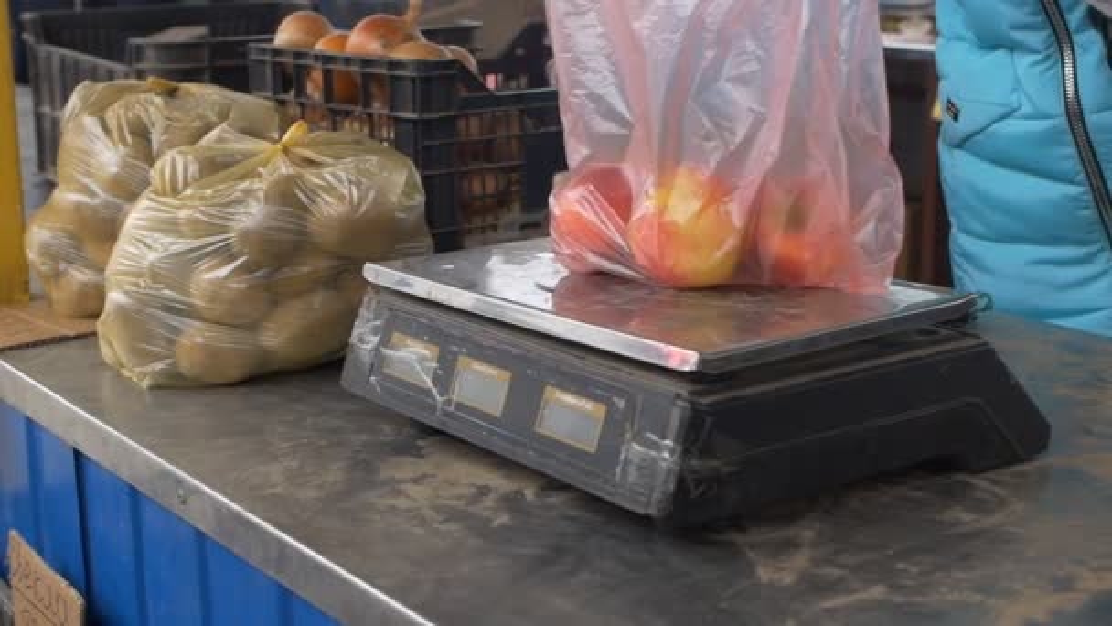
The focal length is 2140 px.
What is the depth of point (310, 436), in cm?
160.7
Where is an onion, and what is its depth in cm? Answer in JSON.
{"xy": [381, 35], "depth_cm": 195.0}
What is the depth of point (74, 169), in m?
1.884
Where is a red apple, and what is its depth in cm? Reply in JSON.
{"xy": [686, 231], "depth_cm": 151.0}
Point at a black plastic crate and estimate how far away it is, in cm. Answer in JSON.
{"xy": [439, 132], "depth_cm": 186.3}
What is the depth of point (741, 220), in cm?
151.0
